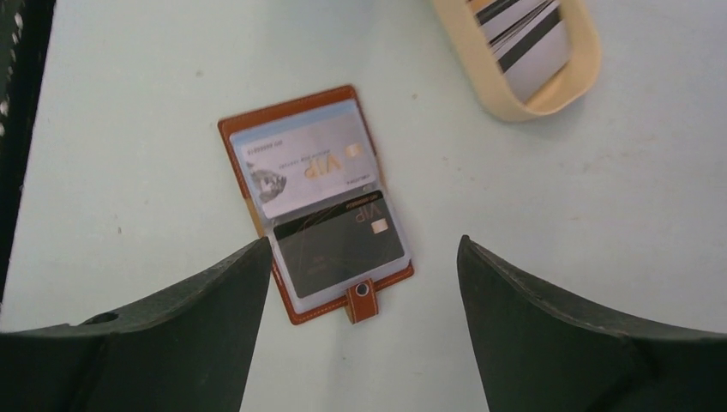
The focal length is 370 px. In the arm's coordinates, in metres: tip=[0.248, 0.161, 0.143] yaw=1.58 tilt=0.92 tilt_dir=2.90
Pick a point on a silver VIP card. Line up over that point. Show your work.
Silver VIP card: at (303, 154)
Going straight down, the gripper lands at: (312, 227)
Error right in the image ≈ -0.006 m
Error up in the image ≈ 0.053 m
Image right, in the arm's axes = (cos(yaw), sin(yaw)) = (cos(1.58), sin(1.58)) = (-0.009, 1.000)
Image up, in the arm's axes = (-sin(yaw), cos(yaw)) = (-1.000, -0.009)
Move = error right × image right + error up × image up = -0.006 × (-0.009, 1.000) + 0.053 × (-1.000, -0.009) = (-0.053, -0.006) m
Goal = tip + move = (0.248, 0.161) + (-0.053, -0.006) = (0.195, 0.155) m
Distance to move = √((-0.053)² + (-0.006)²) = 0.053 m
Already lined up (within 0.02 m)? 0.053 ≥ 0.02, so no
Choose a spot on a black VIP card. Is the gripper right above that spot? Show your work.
Black VIP card: at (337, 242)
Going straight down, the gripper lands at: (312, 227)
Error right in the image ≈ 0.018 m
Error up in the image ≈ -0.010 m
Image right, in the arm's axes = (cos(yaw), sin(yaw)) = (cos(1.58), sin(1.58)) = (-0.009, 1.000)
Image up, in the arm's axes = (-sin(yaw), cos(yaw)) = (-1.000, -0.009)
Move = error right × image right + error up × image up = 0.018 × (-0.009, 1.000) + (-0.010) × (-1.000, -0.009) = (0.010, 0.018) m
Goal = tip + move = (0.248, 0.161) + (0.010, 0.018) = (0.258, 0.179) m
Distance to move = √(0.010² + 0.018²) = 0.021 m
Lined up (within 0.02 m)? 0.021 ≥ 0.02, so no
